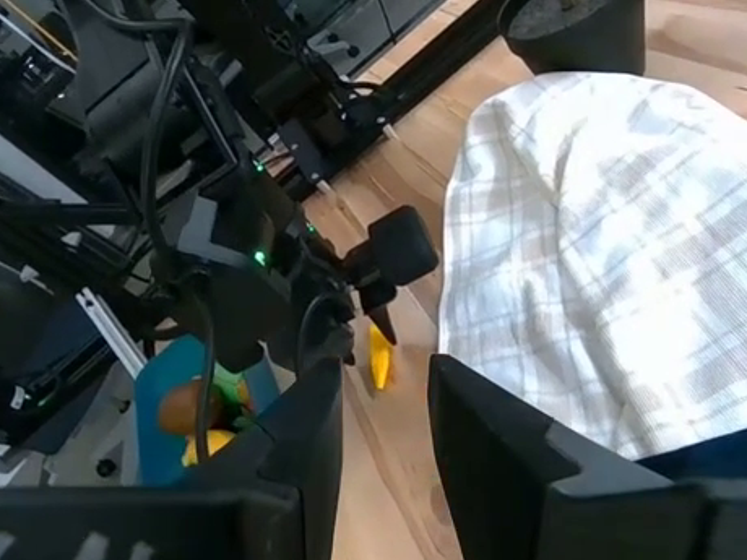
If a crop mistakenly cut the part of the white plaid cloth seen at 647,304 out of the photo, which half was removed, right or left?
right
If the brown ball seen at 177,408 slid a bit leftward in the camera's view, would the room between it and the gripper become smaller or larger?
larger
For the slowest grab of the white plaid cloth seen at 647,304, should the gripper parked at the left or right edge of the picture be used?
left
